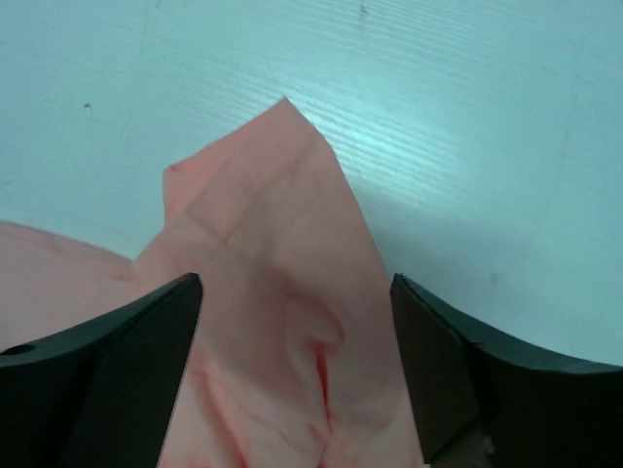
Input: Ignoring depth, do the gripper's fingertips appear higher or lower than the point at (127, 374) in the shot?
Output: The gripper's fingertips are higher in the shot.
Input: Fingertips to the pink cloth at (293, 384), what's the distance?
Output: I'd put it at 11 centimeters.
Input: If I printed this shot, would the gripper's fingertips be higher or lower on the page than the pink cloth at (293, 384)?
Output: The gripper's fingertips are higher in the shot.
